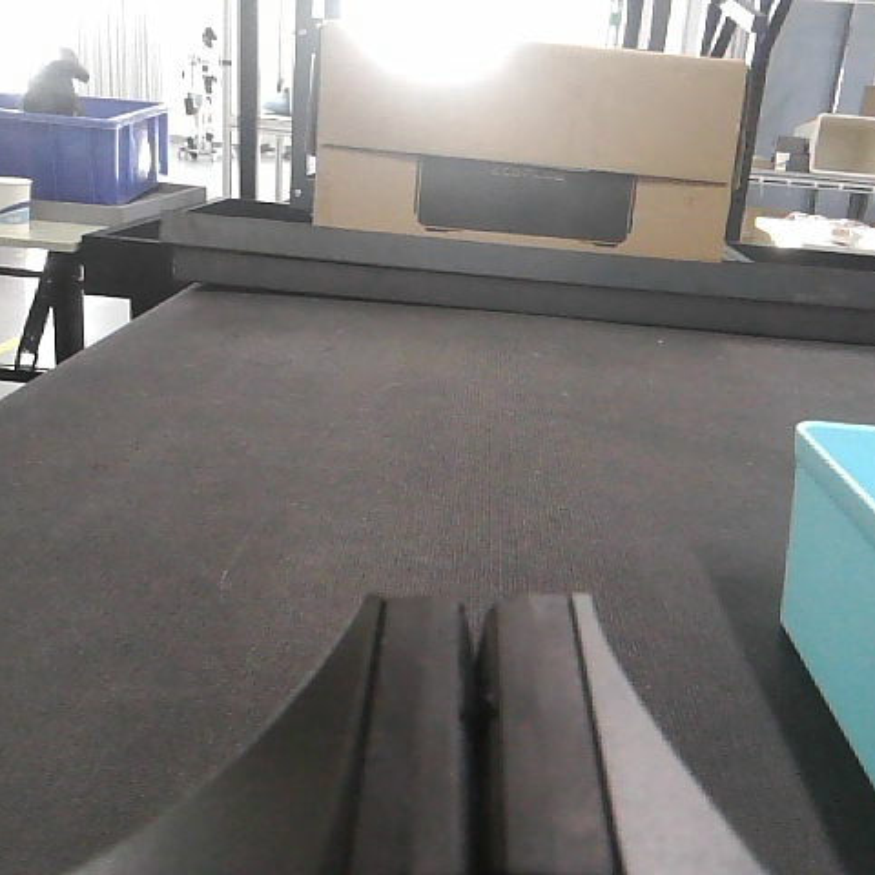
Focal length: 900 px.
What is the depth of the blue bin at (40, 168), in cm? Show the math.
True size ≈ 13.5 cm
Endpoints: (39, 199), (42, 113)
Apparent size = sqrt((42 - 39)^2 + (199 - 113)^2) = 86 px
Distance = focal length * true size / apparent size = 900 * 13.5 / 86 = 141.3 cm
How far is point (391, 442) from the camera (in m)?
0.620
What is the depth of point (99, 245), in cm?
129.6
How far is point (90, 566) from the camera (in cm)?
43.9
